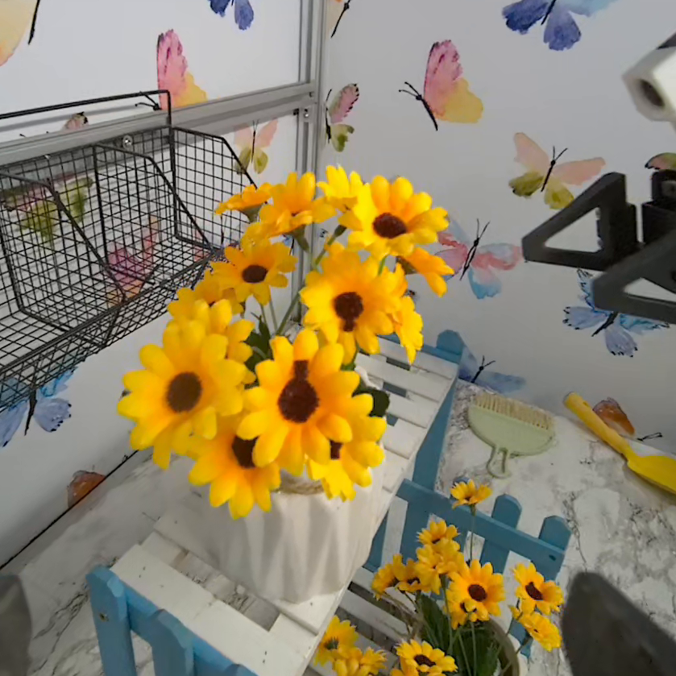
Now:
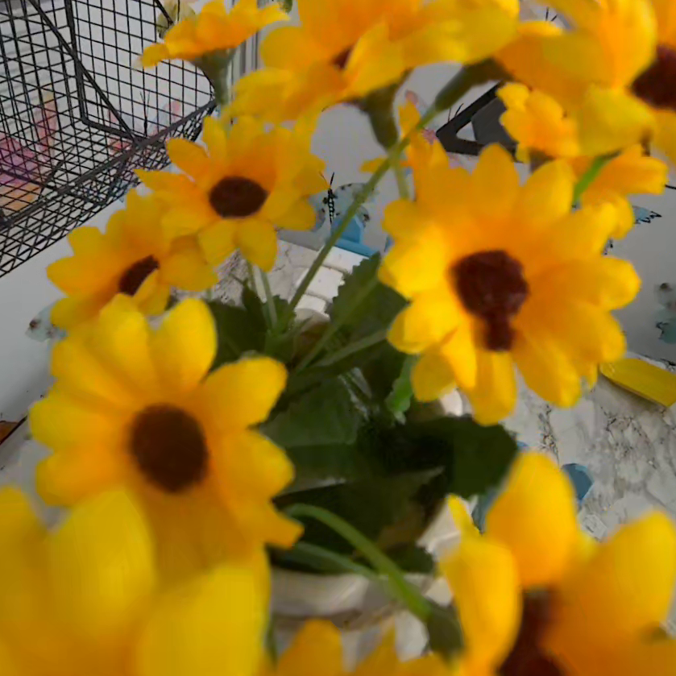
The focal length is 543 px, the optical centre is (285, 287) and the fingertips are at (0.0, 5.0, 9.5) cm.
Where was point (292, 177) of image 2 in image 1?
[277, 264]
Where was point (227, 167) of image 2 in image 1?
[251, 260]
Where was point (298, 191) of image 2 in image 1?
[279, 270]
